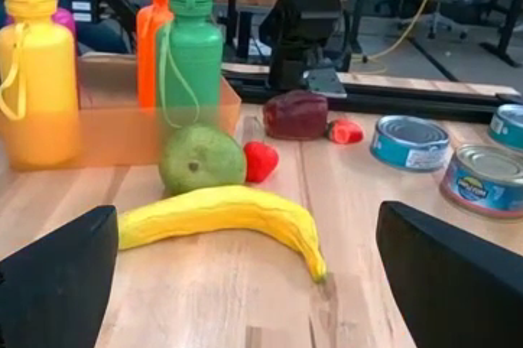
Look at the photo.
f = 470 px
If a horizontal line sweeps down the photo from its top edge, which would it touch first, the banana or the red strawberry at [260, 152]?
the red strawberry
To drag a selection box from the center of the banana to the center of the red strawberry at [260, 152] in top-origin pixel coordinates, would the y displacement be negative or positive?
negative
